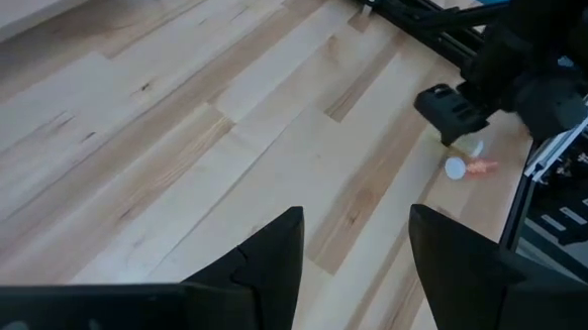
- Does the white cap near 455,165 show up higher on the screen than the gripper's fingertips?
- Yes.
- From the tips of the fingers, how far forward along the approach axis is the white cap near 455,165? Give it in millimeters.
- Looks like 284 mm.
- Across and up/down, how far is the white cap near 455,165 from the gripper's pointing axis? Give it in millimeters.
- Go 148 mm right and 84 mm down.
